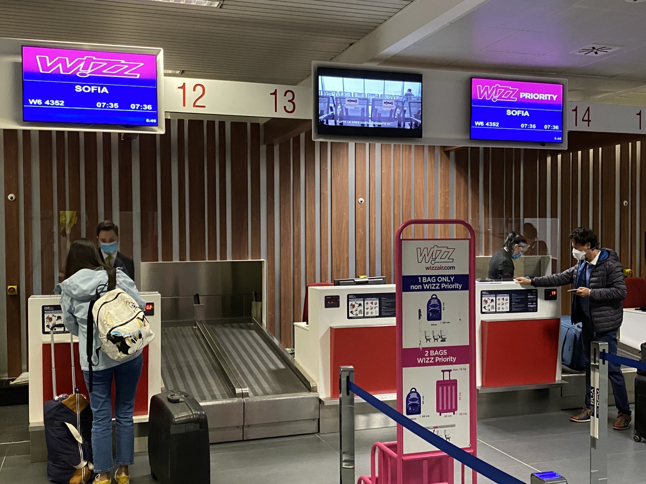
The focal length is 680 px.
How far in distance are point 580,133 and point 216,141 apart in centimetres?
444

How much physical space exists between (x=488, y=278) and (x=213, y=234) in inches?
142

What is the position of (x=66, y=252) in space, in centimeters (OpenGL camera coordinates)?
(-250, -11, -665)

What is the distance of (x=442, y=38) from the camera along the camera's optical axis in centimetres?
590

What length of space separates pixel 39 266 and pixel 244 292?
8.86 feet

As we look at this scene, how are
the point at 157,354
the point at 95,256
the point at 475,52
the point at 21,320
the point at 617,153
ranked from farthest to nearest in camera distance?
the point at 617,153 > the point at 21,320 > the point at 475,52 > the point at 157,354 > the point at 95,256

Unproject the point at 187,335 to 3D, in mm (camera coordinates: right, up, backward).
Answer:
(-1525, -1051, -7646)

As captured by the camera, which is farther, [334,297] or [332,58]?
[332,58]

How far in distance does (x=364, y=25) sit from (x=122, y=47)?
219cm

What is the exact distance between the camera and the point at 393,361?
605 centimetres

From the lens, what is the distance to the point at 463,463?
238 cm

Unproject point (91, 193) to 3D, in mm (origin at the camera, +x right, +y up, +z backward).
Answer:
(-2753, 580, -8116)

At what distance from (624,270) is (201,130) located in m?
5.70

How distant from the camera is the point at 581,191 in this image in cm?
1008

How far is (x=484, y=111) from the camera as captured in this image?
582cm

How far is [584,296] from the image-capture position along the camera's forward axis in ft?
19.3

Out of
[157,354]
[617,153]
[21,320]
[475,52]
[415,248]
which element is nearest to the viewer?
[415,248]

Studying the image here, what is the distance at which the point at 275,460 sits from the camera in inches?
201

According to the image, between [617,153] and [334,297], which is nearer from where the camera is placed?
[334,297]

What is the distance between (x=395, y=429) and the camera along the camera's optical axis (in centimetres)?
613

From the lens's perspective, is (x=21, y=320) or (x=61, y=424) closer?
(x=61, y=424)

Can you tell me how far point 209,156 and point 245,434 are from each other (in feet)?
13.2

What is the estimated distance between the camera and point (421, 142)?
18.5ft
